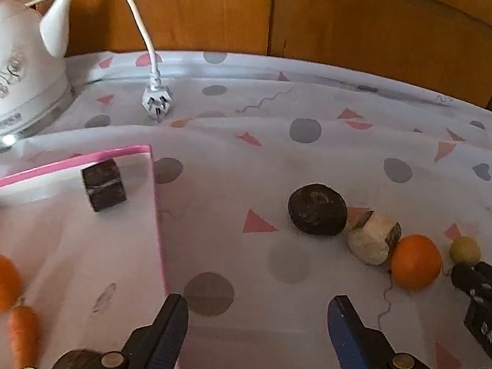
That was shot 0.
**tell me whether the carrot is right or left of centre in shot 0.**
left

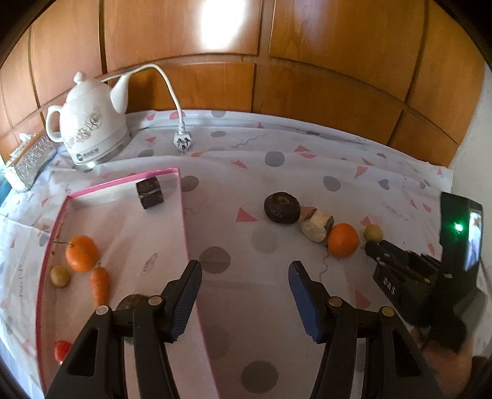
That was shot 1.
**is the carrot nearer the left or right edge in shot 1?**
left

